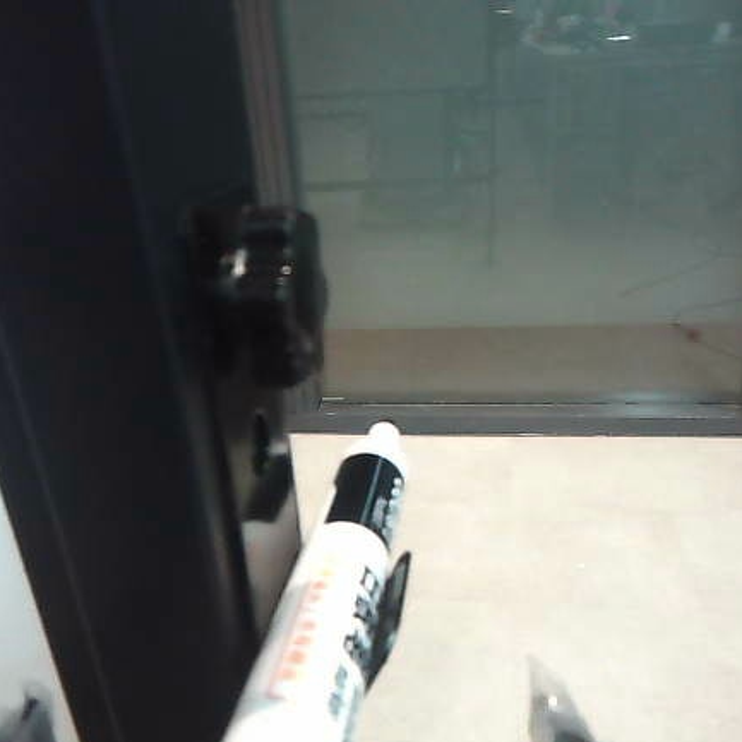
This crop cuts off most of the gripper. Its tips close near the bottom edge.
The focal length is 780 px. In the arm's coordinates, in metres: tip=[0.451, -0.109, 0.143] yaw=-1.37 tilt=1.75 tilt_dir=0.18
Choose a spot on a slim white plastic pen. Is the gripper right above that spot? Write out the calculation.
Slim white plastic pen: at (319, 669)
Going straight down, the gripper lands at: (288, 712)
Gap right in the image ≈ 0.004 m
Gap up in the image ≈ 0.001 m
Image right, in the arm's axes = (cos(yaw), sin(yaw)) = (cos(-1.37), sin(-1.37)) = (0.199, -0.980)
Image up, in the arm's axes = (-sin(yaw), cos(yaw)) = (0.980, 0.199)
Move = gap right × image right + gap up × image up = 0.004 × (0.199, -0.980) + 0.001 × (0.980, 0.199) = (0.002, -0.004) m
Goal = tip + move = (0.451, -0.109) + (0.002, -0.004) = (0.453, -0.113) m
Distance to move = √(0.002² + (-0.004)²) = 0.004 m
Lined up (within 0.02 m)? 0.004 < 0.02, so yes
